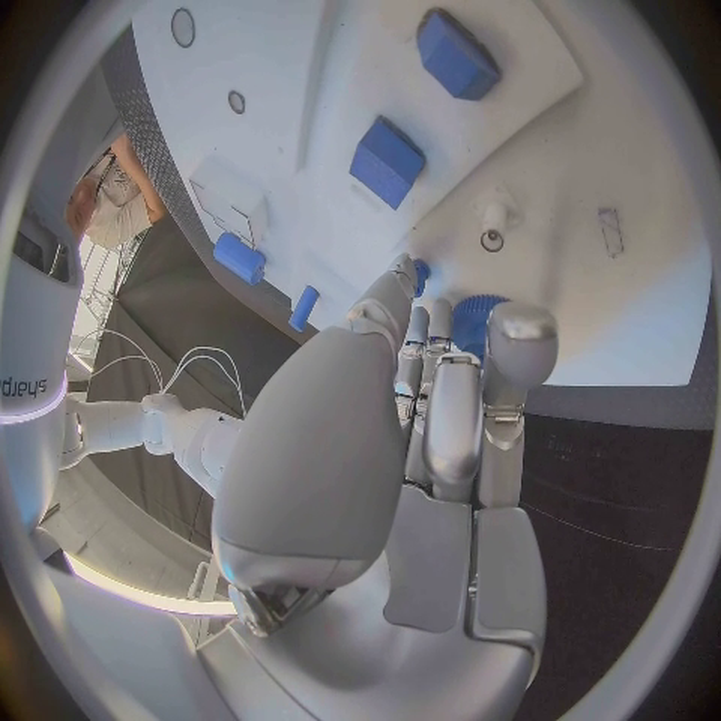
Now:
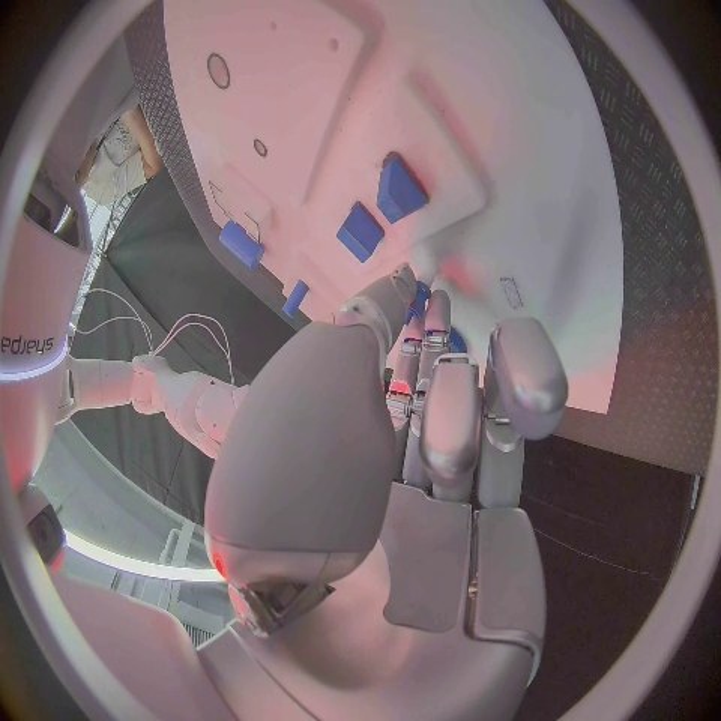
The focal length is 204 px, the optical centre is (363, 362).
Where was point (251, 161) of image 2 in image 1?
[231, 132]
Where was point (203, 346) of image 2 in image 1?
[220, 380]
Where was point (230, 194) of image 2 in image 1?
[212, 188]
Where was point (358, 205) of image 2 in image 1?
[380, 121]
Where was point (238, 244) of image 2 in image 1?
[233, 257]
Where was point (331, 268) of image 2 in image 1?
[344, 257]
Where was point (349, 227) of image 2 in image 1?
[370, 146]
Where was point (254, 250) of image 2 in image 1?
[253, 260]
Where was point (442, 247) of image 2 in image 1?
[519, 169]
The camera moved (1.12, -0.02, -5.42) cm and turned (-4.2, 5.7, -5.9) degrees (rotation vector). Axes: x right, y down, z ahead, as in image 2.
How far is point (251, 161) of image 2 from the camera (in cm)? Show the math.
Same point in image 1: (231, 132)
Lens distortion: too large to triangulate
Depth by eye ≈ 11.8 cm
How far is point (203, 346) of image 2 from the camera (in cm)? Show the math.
Same point in image 1: (220, 380)
Lens distortion: too large to triangulate
Depth by eye ≈ 105.5 cm
